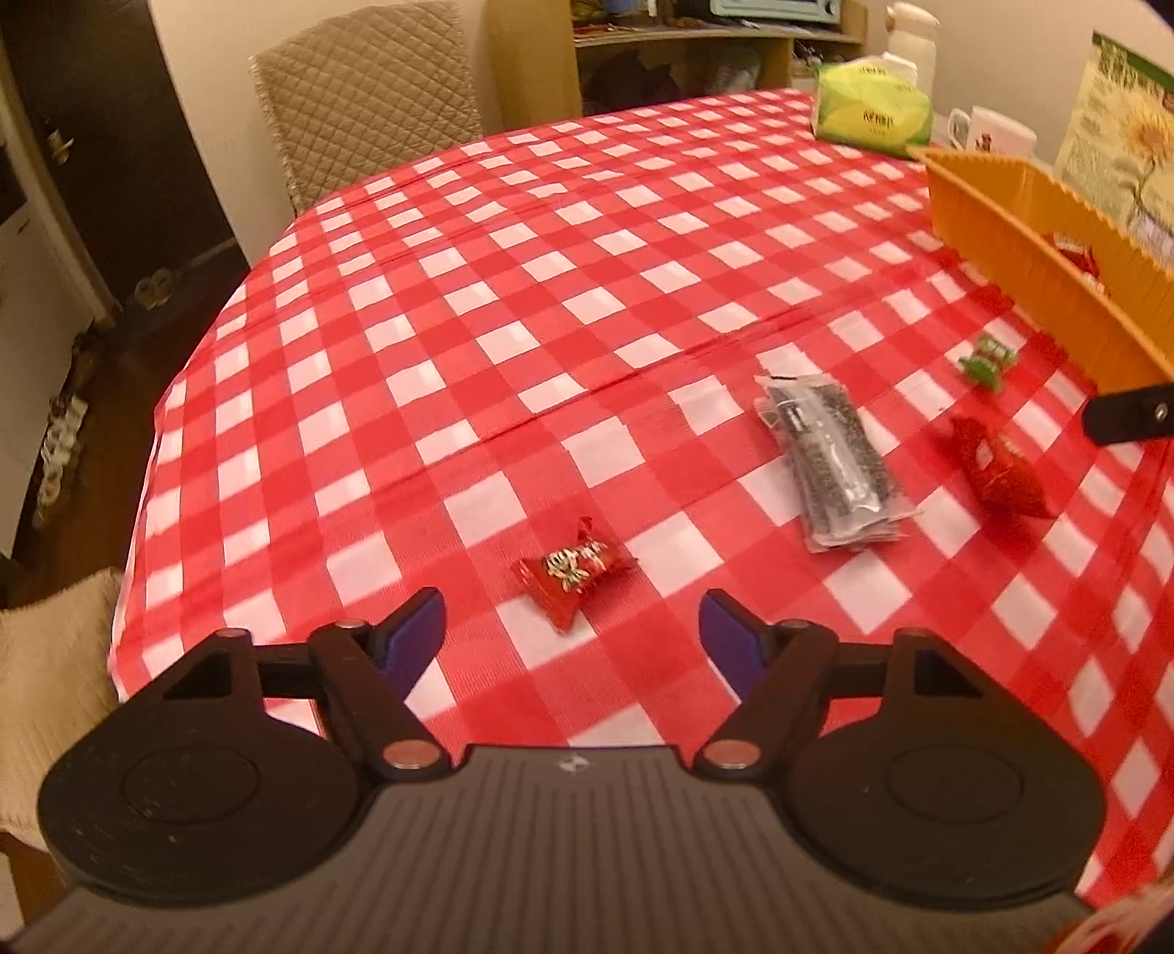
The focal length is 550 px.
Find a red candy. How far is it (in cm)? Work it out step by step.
Pixel: (556, 581)
Edge pixels: (535, 602), (610, 541)
Size in the image = √((610 - 535)² + (602 - 541)²) = 97 px
True size ≈ 3.5 cm
Depth = focal length · true size / size in the image = 550 · 3.5 / 97 = 19.8 cm
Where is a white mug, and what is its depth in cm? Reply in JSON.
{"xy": [984, 130], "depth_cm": 37.8}
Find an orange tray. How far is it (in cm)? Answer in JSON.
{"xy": [992, 207], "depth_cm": 25.2}
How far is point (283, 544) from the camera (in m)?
0.22
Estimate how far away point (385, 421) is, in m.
0.27
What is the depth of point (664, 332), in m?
0.29
